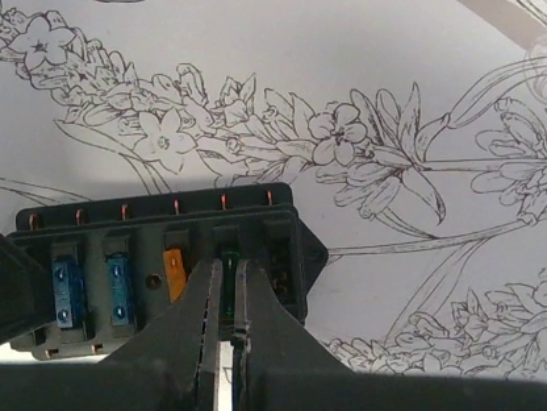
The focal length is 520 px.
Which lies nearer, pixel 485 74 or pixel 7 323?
pixel 7 323

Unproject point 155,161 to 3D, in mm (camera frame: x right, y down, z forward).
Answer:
(-42, -15, 180)

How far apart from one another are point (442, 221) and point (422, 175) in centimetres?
1.8

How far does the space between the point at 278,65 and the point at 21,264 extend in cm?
10.7

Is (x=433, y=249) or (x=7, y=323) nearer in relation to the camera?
(x=7, y=323)

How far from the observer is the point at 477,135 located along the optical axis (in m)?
0.191

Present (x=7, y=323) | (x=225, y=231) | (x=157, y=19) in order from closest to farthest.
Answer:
1. (x=7, y=323)
2. (x=225, y=231)
3. (x=157, y=19)

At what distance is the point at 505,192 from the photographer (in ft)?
0.633

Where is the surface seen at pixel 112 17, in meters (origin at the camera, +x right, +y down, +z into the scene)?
(-0.056, -0.065, 0.177)

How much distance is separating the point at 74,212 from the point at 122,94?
4.5 centimetres

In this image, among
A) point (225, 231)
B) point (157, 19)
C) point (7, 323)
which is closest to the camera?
point (7, 323)

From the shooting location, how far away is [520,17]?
0.192 m

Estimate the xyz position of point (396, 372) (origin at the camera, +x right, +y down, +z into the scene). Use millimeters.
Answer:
(44, 60, 189)

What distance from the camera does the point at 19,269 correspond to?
0.134 meters

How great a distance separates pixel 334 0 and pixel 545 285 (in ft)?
0.420

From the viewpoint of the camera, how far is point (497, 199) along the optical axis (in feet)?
0.632

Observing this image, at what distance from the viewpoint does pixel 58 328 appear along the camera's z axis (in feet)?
0.494

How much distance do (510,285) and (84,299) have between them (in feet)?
0.490

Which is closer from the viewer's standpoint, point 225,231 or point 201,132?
point 225,231

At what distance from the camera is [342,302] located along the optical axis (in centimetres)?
18.8

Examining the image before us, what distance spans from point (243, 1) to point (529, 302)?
14.9 centimetres

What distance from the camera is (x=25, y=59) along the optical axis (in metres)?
0.174

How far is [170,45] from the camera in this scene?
179 millimetres
